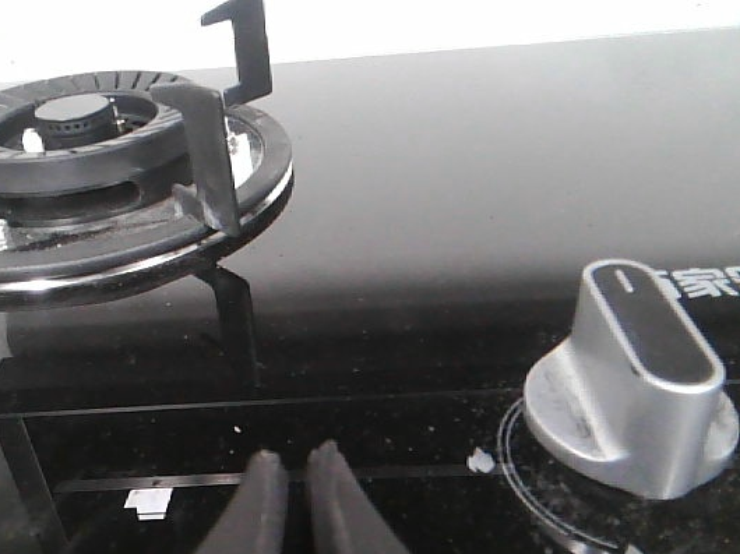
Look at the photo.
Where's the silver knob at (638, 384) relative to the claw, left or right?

Pretty sure it's right.

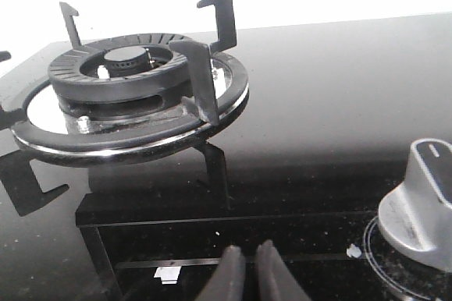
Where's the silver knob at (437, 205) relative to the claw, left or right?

Pretty sure it's right.

